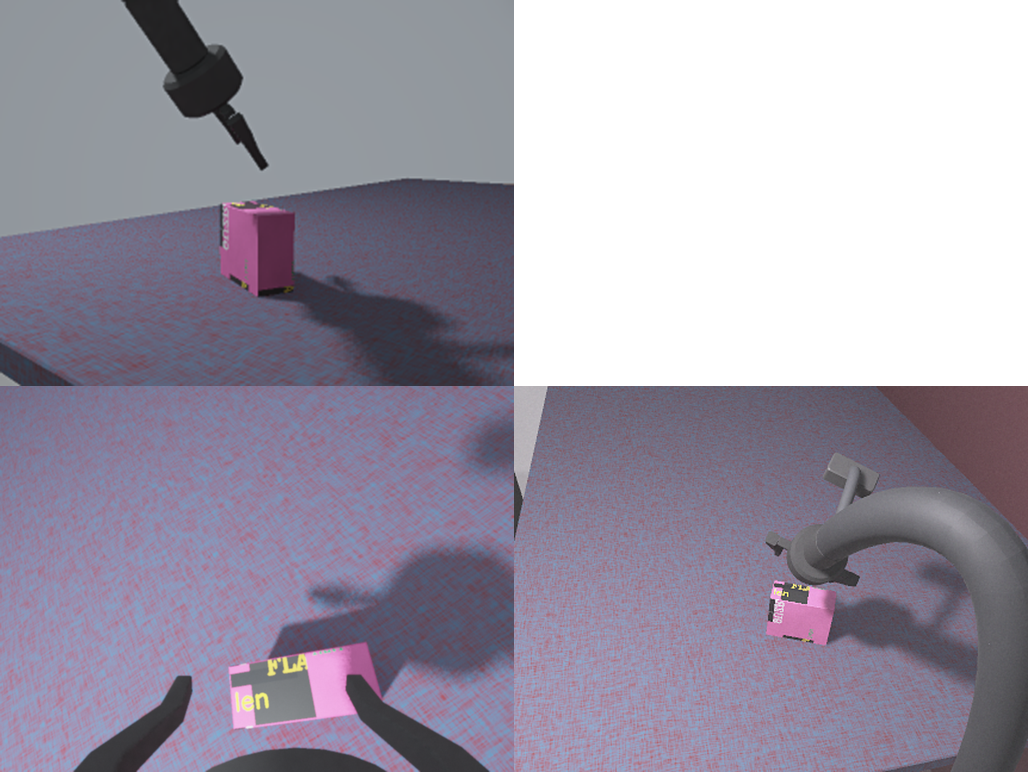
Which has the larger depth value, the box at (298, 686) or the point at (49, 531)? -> point at (49, 531)
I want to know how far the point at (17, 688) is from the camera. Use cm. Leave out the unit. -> 37.2
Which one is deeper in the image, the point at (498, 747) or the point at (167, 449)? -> point at (167, 449)
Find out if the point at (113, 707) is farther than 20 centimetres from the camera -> Yes
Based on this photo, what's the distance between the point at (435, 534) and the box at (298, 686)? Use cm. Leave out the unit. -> 21.5
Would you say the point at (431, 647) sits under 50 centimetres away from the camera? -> Yes
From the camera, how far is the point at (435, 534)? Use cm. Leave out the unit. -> 30.4
